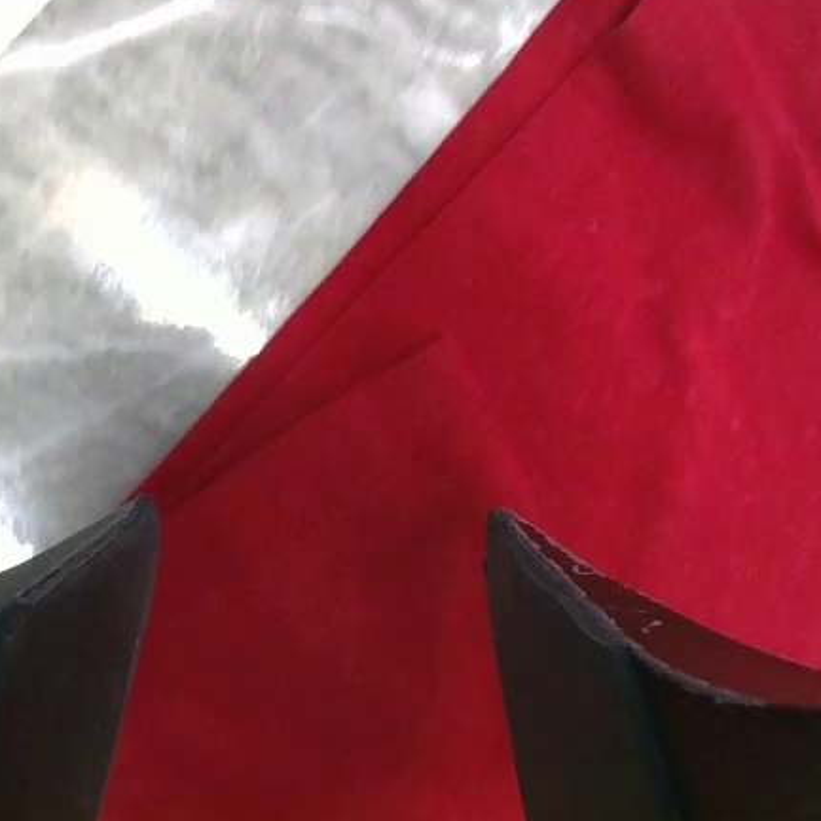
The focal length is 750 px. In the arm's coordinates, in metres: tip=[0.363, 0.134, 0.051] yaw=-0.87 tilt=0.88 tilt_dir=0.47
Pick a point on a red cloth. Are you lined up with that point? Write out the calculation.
Red cloth: pixel (681, 270)
Where the gripper would land, going straight down: (288, 502)
Offset right in the image ≈ 0.109 m
Offset up in the image ≈ 0.062 m
Image right, in the arm's axes = (cos(yaw), sin(yaw)) = (cos(-0.87), sin(-0.87)) = (0.645, -0.764)
Image up, in the arm's axes = (-sin(yaw), cos(yaw)) = (0.764, 0.645)
Move = offset right × image right + offset up × image up = 0.109 × (0.645, -0.764) + 0.062 × (0.764, 0.645) = (0.118, -0.043) m
New position = tip + move = (0.363, 0.134) + (0.118, -0.043) = (0.481, 0.091) m
Distance to move = √(0.118² + (-0.043)²) = 0.126 m
Lined up (within 0.02 m)? 0.126 ≥ 0.02, so no
